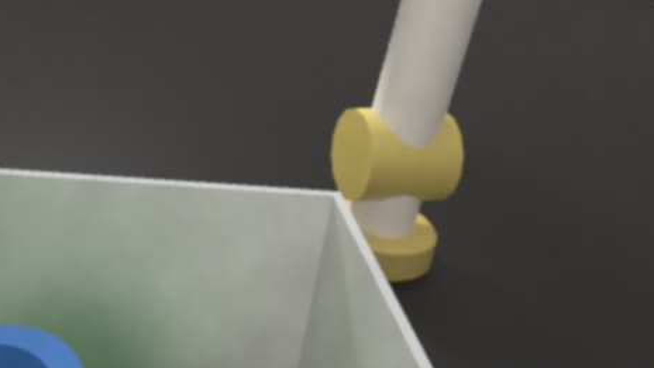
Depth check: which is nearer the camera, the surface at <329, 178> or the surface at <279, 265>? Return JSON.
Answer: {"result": "surface at <279, 265>"}
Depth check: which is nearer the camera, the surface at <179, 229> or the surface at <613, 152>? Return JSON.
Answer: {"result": "surface at <179, 229>"}
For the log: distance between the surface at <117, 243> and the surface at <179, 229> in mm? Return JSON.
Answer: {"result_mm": 32}
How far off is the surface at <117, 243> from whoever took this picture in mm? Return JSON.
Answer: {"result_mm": 501}
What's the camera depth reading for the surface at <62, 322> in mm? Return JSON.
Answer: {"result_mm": 514}
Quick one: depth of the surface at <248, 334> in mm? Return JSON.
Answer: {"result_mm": 544}
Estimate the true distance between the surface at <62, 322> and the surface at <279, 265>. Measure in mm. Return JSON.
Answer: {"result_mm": 118}
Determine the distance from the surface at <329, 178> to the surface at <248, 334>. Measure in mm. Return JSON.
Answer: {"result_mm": 551}
